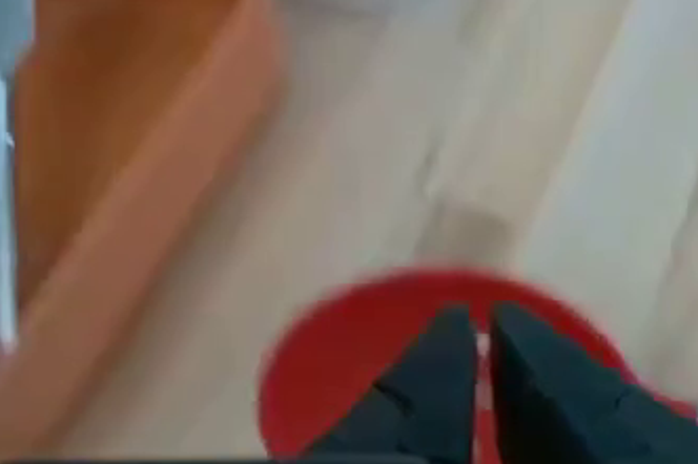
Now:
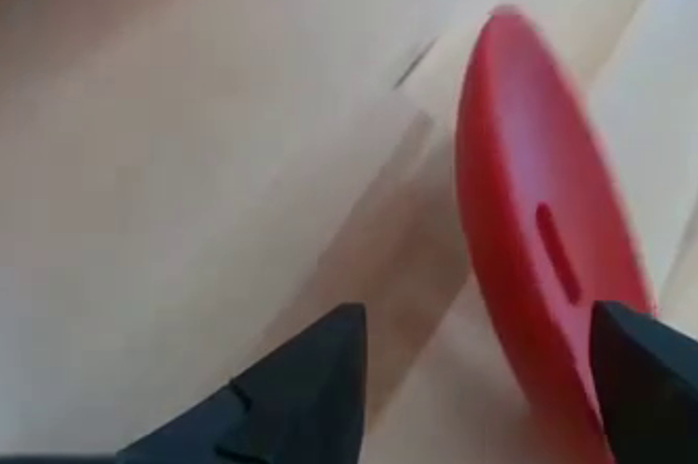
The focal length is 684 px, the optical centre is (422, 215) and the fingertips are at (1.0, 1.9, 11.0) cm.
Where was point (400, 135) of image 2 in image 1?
[422, 229]
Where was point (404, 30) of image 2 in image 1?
[417, 142]
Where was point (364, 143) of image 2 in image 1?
[395, 249]
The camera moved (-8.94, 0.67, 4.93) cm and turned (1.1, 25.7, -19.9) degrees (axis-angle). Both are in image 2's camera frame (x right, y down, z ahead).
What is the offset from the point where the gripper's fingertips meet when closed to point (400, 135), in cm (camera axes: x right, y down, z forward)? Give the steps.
Same point in image 1: (422, 229)
Lens distortion: small
Without the rotation = (422, 229) rotated by (-1.1, -25.7, 19.9) degrees = (92, 186)
Disparity in x = 92 - 400 = -308 px
Pixels from centre = 92 - 422 = -330 px
Depth = (focal length * move right - pixels from centre * move ahead) / disparity = (684 * (-8.94) - (-330) * 4.93) / (-308) = (-6114.96 - (-1626.9)) / (-308) = -4488.06 / (-308) = 14.6 cm
Right of the camera = (x - centre x) * depth / focal length = (400 - 422) * 14.6 / 684 = -0.5 cm
Down from the camera = (y - centre y) * depth / focal length = (135 - 215) * 14.6 / 684 = -1.7 cm
Offset = (right, down, depth) - fingertips = (-0.5, -1.7, 14.6) - (1.0, 1.9, 11.0) = (-1.5, -3.6, 3.6) cm
Between the fingers? no
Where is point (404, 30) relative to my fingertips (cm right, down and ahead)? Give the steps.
Same point in image 1: (417, 142)
Lens distortion: small
Without the rotation = (417, 142) rotated by (-1.1, -25.7, 19.9) degrees = (121, 94)
Disparity in x = 121 - 404 = -283 px
Pixels from centre = 121 - 422 = -301 px
Depth = (focal length * move right - pixels from centre * move ahead) / disparity = (684 * (-8.94) - (-301) * 4.93) / (-283) = (-6114.96 - (-1483.93)) / (-283) = -4631.03 / (-283) = 16.4 cm
Right of the camera = (x - centre x) * depth / focal length = (404 - 422) * 16.4 / 684 = -0.4 cm
Down from the camera = (y - centre y) * depth / focal length = (30 - 215) * 16.4 / 684 = -4.4 cm
Offset = (right, down, depth) - fingertips = (-0.4, -4.4, 16.4) - (1.0, 1.9, 11.0) = (-1.4, -6.3, 5.4) cm
Between the fingers? no
